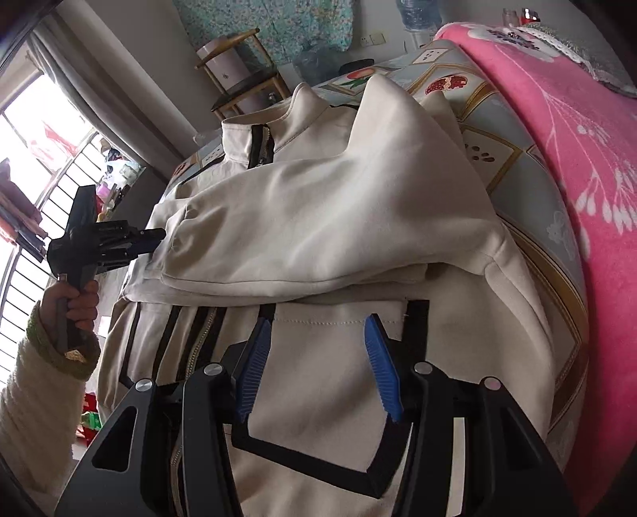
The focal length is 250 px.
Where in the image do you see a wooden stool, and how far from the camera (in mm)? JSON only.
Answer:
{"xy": [247, 80], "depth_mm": 1141}

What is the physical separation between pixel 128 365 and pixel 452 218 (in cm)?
38.4

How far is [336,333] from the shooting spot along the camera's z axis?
0.151m

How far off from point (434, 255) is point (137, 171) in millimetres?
1724

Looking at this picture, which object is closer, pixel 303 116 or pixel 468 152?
pixel 468 152

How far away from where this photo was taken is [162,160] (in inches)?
51.68

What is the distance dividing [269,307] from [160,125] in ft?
6.147

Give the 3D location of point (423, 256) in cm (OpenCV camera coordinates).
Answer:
(5.8, -0.4, 12.4)

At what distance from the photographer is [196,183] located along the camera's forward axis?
38.8cm

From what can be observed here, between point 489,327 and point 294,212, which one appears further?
point 294,212

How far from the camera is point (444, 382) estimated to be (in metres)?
0.066

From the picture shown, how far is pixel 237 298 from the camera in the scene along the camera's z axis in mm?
201

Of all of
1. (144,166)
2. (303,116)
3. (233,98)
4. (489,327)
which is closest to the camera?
(489,327)

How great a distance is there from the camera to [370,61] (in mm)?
1115

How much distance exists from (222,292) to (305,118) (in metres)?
0.241

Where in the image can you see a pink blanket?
(565, 131)

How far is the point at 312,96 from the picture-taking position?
274mm

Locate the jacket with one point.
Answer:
(318,222)

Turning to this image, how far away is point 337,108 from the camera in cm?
28.4

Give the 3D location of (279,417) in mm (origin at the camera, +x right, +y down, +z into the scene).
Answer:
(-24, 103, 139)
